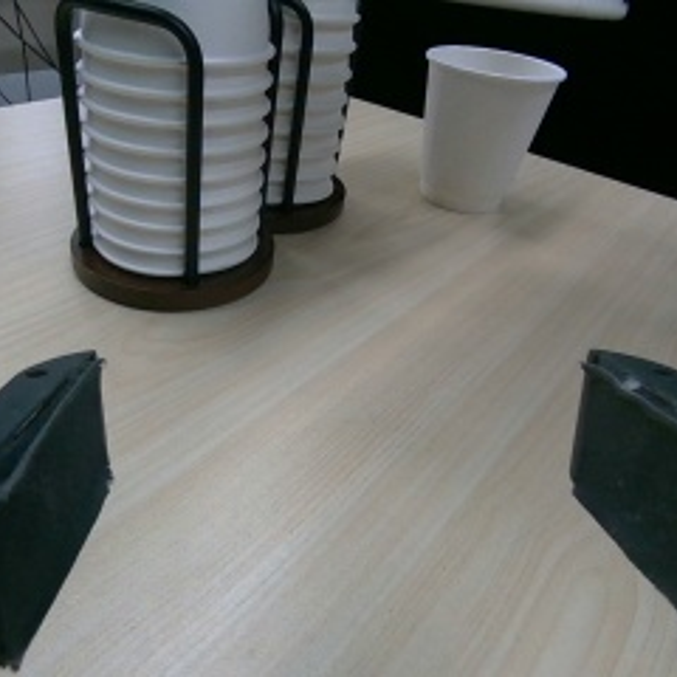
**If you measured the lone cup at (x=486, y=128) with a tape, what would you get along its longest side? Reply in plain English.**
A ruler laid along the lone cup at (x=486, y=128) would read about 4.4 in.

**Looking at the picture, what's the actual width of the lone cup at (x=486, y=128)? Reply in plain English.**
The real width of the lone cup at (x=486, y=128) is roughly 2.7 in.

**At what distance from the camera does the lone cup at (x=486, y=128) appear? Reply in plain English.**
From where the picture was taken, the lone cup at (x=486, y=128) is about 15.1 in away.

